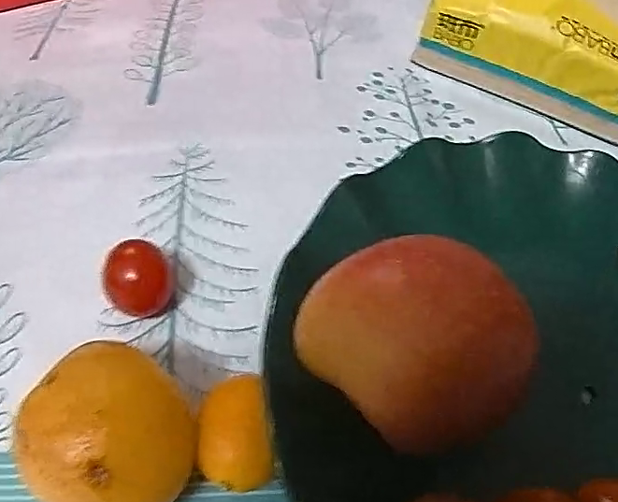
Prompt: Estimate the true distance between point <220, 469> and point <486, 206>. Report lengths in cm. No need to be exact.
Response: About 16 centimeters.

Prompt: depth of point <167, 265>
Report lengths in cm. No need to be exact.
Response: About 20 centimeters.

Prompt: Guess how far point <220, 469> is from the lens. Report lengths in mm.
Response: About 155 millimeters.

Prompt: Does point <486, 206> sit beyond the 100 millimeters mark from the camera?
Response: Yes.

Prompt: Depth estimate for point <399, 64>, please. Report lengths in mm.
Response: About 329 millimeters.

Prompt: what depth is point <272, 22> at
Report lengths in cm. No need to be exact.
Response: About 35 centimeters.

